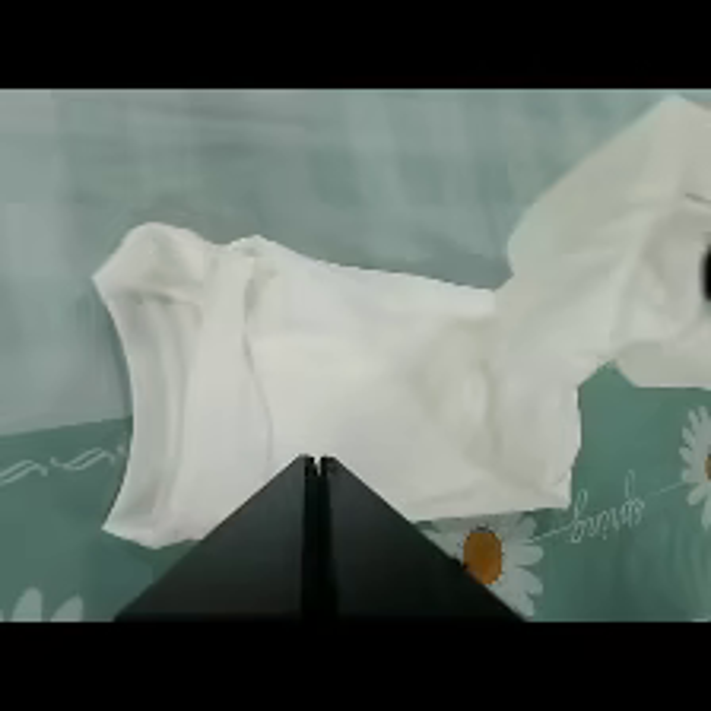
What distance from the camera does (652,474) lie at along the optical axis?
64.4 cm

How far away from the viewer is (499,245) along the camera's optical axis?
59.1cm

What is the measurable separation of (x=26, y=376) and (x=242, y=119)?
0.21 meters

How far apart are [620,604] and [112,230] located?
46.6 cm

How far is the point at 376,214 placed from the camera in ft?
1.73

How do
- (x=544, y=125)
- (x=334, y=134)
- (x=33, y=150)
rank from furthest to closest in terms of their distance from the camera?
(x=544, y=125), (x=334, y=134), (x=33, y=150)

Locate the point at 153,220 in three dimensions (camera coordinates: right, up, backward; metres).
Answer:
(-0.100, 0.084, -0.432)

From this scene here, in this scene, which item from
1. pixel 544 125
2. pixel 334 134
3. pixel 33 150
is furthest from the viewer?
pixel 544 125

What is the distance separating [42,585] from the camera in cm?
36.7

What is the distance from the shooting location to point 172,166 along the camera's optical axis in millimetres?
445

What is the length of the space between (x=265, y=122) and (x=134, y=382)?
0.19 m

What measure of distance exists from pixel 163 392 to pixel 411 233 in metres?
0.22

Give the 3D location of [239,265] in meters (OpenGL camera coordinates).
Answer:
(-0.053, 0.060, -0.443)

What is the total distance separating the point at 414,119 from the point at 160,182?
21.6 centimetres

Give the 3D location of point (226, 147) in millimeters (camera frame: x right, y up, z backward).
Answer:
(-64, 135, -467)

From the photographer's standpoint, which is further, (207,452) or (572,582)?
(572,582)

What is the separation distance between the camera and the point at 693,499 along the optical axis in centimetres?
67.0

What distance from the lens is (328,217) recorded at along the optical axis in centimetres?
50.3

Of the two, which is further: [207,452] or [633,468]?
[633,468]

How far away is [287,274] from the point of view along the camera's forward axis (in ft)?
1.49

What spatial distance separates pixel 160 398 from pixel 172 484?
0.05 metres

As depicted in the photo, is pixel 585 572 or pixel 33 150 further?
pixel 585 572

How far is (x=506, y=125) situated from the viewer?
0.62 metres
